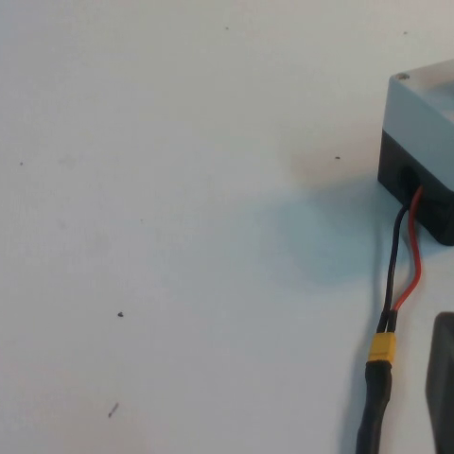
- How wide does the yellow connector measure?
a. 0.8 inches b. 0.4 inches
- b
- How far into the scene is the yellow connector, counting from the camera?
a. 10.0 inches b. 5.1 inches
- a
